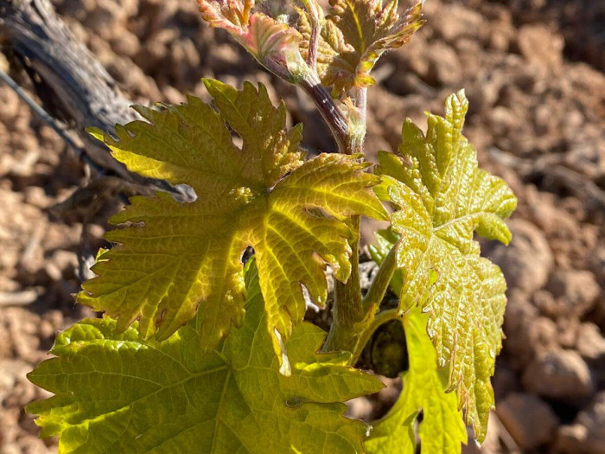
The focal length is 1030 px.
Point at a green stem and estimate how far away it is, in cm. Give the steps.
Position in the image: (351, 288)
Edges: (346, 348), (361, 88)
Apparent size = sqrt((361 - 346)**2 + (348 - 88)**2) = 260 px
Real size ~ 5.8 cm
Distance from the camera = focal length * real size / apparent size = 1030 * 5.8 / 260 = 23.0 cm
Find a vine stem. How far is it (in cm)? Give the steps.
Position in the image: (348, 291)
Edges: (312, 71), (359, 354)
Apparent size = sqrt((359 - 312)**2 + (354 - 71)**2) = 287 px
Real size ~ 6.3 cm
Distance from the camera = focal length * real size / apparent size = 1030 * 6.3 / 287 = 22.6 cm
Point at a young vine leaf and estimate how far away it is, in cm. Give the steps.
Position in the image: (199, 392)
Edges: (30, 379), (378, 389)
Apparent size = sqrt((378 - 30)**2 + (389 - 379)**2) = 348 px
Real size ~ 7.2 cm
Distance from the camera = focal length * real size / apparent size = 1030 * 7.2 / 348 = 21.3 cm
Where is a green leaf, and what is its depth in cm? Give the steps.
Position in the image: (450, 250)
Edges: (432, 115), (479, 439)
Apparent size = sqrt((479 - 432)**2 + (439 - 115)**2) = 327 px
Real size ~ 7.1 cm
Distance from the camera = focal length * real size / apparent size = 1030 * 7.1 / 327 = 22.4 cm
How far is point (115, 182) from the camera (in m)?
0.293
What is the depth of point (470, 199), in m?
0.238
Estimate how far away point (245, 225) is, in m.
0.205
